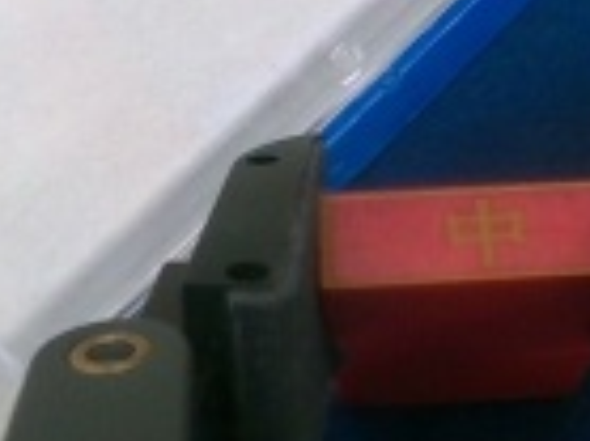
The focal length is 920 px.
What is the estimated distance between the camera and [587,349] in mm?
107

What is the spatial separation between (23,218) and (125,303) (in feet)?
0.076

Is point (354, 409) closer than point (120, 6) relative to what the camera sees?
Yes

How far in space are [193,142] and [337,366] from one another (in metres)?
0.065

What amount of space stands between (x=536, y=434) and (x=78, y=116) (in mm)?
94

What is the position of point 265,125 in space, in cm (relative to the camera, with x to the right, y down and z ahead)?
(-0.4, -1.6, 16.1)

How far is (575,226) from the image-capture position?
3.84 inches

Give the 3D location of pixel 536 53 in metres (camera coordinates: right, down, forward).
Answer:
(0.039, -0.027, 0.146)

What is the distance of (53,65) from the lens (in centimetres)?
16.9

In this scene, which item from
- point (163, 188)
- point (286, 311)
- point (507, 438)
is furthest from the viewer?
point (163, 188)

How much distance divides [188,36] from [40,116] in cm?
2.9

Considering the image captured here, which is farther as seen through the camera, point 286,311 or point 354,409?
point 354,409

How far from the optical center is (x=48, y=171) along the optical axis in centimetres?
16.0

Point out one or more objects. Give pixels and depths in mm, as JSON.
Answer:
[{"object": "red block", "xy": [481, 290], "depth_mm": 96}]

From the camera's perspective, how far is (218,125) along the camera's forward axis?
6.35 inches

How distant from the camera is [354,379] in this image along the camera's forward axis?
0.114 meters

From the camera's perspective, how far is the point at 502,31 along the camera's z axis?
14.8cm

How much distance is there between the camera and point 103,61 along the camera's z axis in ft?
0.552
